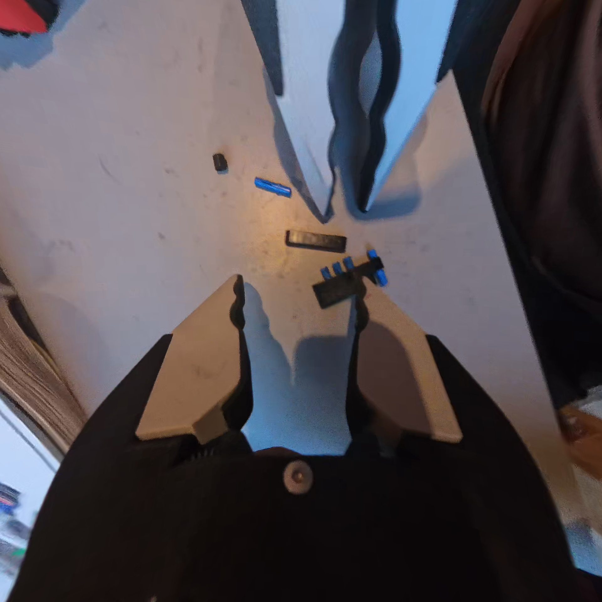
- depth order the spot at [346, 591] vs the white table at pixel [130, 163] - farther: white table at pixel [130, 163]
- further back: the spot at [201, 174] or the spot at [377, 468]: spot at [201, 174]
- distance from the spot at [280, 376] to the spot at [346, 591] (metres): 0.135
- depth order the spot at [515, 104] vs the spot at [318, 553] - farther: spot at [515, 104]
- distance from camera to the spot at [280, 376] (metres): 0.170
